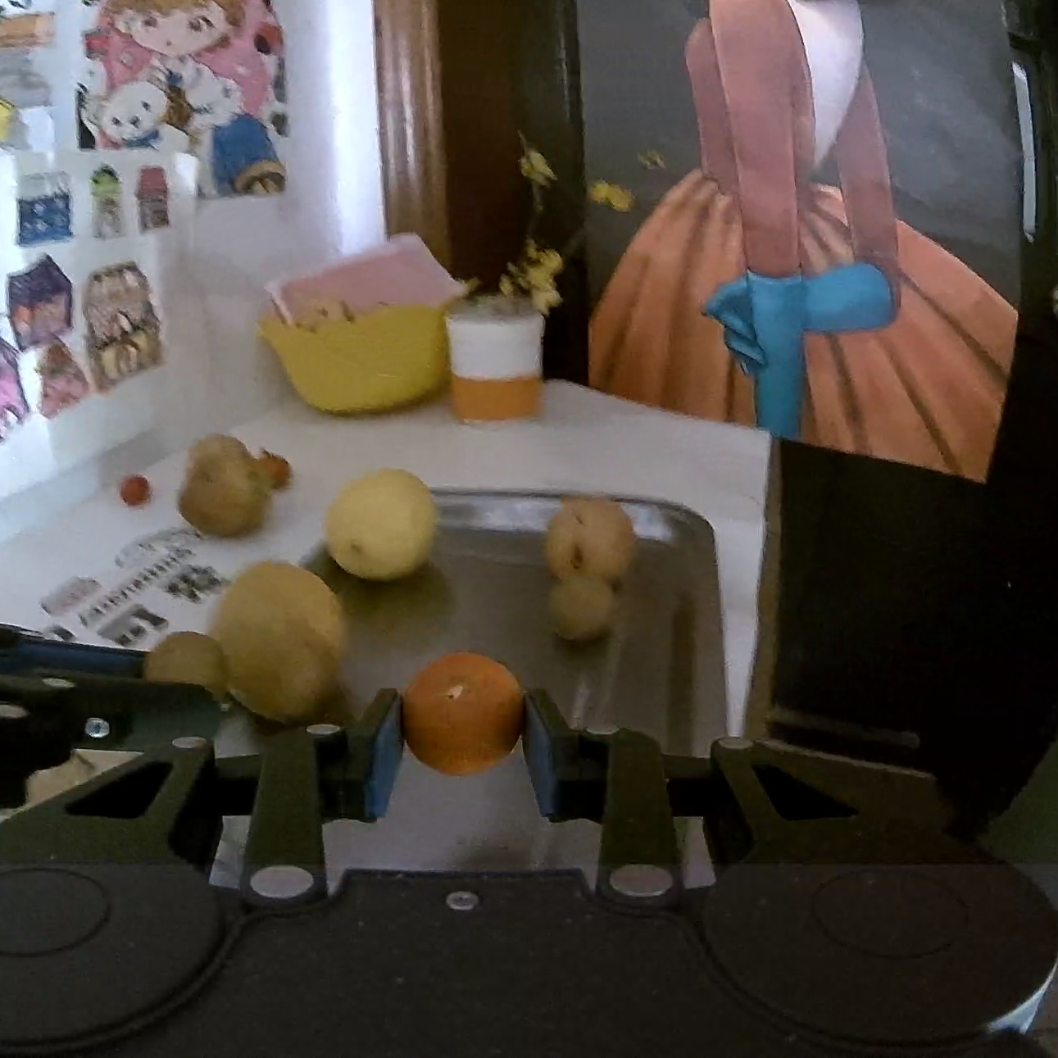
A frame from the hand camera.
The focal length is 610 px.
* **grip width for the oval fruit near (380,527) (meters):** 0.055
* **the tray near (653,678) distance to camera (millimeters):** 229
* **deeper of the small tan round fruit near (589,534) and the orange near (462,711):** small tan round fruit
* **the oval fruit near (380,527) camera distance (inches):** 11.3
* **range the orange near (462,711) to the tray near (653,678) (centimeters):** 12.8
